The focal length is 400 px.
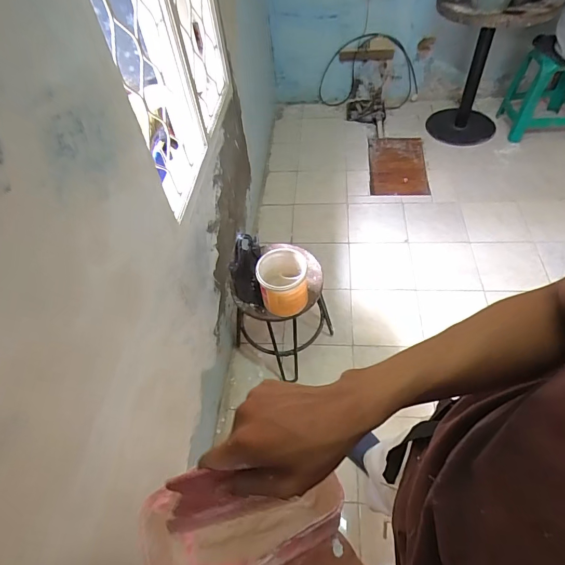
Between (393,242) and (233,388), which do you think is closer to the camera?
(233,388)

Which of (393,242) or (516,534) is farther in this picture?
(393,242)

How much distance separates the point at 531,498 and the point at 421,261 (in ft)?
5.801

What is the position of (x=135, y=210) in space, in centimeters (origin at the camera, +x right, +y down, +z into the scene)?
(-33.7, -16.7, 91.8)

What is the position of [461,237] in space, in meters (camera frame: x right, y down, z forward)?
(0.929, -0.236, 2.073)

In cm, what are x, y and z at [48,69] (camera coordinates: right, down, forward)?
(-36.4, -33.1, 62.2)

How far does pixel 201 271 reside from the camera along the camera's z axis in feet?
4.532

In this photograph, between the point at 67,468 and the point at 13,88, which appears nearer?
the point at 13,88

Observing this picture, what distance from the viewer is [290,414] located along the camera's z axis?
12.35 inches

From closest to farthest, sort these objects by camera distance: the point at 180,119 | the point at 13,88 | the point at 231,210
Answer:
the point at 13,88, the point at 180,119, the point at 231,210

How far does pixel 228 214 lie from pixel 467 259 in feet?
3.900

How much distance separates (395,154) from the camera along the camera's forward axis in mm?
2646

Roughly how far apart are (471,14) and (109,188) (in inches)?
89.69

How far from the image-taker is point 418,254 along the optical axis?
6.541ft

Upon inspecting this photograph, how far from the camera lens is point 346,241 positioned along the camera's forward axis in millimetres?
2109

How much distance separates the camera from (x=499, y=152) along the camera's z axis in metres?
2.532

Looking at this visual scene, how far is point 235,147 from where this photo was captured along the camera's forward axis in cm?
183.4

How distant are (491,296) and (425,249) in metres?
0.377

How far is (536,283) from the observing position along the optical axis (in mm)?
1933

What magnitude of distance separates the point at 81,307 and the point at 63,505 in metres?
0.362

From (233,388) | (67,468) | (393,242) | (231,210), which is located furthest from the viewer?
(393,242)

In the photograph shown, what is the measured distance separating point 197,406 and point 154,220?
0.625 metres

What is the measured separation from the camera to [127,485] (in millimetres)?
873
